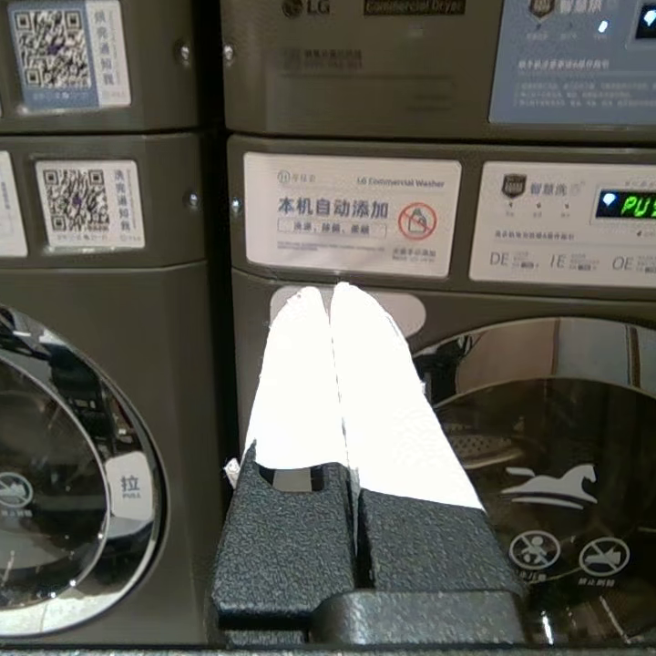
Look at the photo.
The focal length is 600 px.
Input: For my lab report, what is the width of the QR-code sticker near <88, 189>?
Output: About 0.097 m
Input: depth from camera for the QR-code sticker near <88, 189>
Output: About 0.578 m
